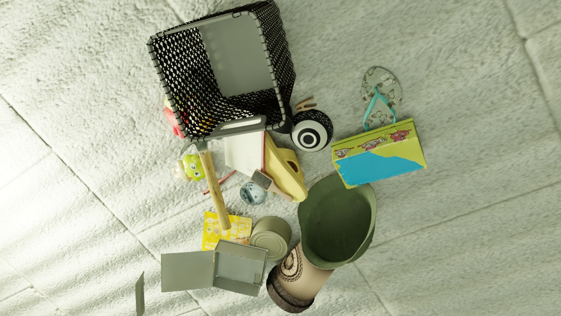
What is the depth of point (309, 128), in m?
1.050
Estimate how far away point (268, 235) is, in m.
1.256
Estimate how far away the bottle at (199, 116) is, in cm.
112.0
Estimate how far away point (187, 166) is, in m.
1.216
